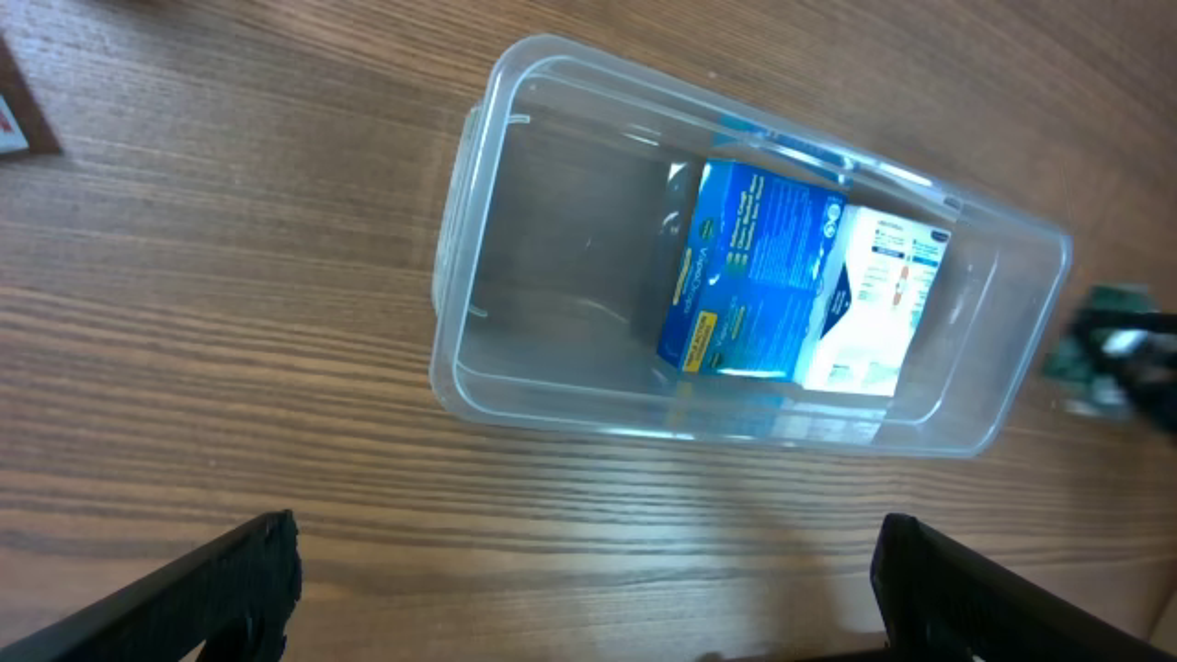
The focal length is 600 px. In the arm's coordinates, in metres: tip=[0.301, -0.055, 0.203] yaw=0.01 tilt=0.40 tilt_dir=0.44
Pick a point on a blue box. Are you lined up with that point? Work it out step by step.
Blue box: at (745, 315)
Spot straight below the gripper: (458, 329)
Offset right in the picture ≈ 0.160 m
Offset up in the picture ≈ -0.024 m (measured parallel to the ground, though from here the point appears above the landing spot)
Picture right, in the arm's axes = (cos(yaw), sin(yaw)) = (cos(0.01), sin(0.01)) = (1.000, 0.010)
Picture up, in the arm's axes = (-sin(yaw), cos(yaw)) = (-0.010, 1.000)
Move = offset right · picture right + offset up · picture up = 0.160 · (1.000, 0.010) + (-0.024) · (-0.010, 1.000) = (0.160, -0.022) m
New position = tip + move = (0.301, -0.055) + (0.160, -0.022) = (0.461, -0.077) m
Distance to move = √(0.160² + (-0.022)²) = 0.162 m
Lined up (within 0.02 m)? 0.162 ≥ 0.02, so no
